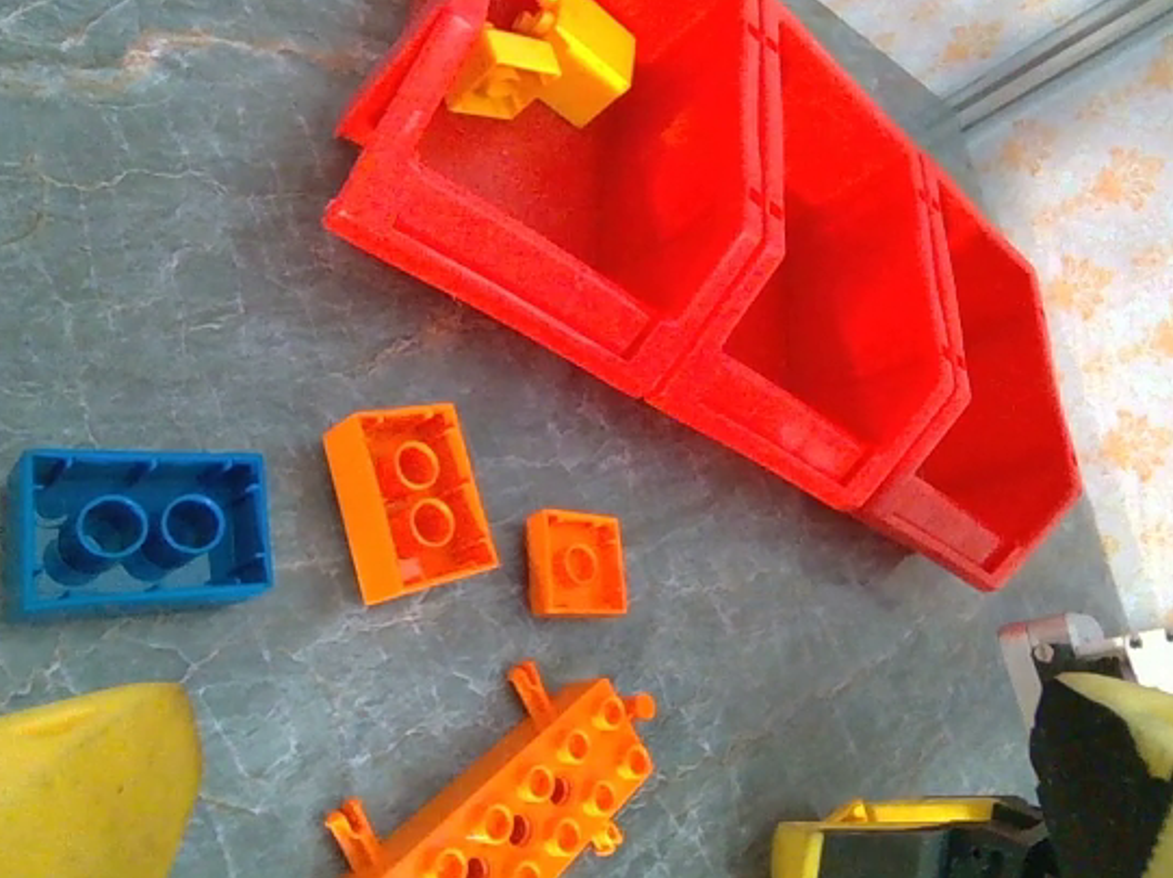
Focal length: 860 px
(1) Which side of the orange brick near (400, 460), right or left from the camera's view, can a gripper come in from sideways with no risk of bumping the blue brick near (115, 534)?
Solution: right
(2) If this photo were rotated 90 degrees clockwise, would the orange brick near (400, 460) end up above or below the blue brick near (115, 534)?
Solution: below
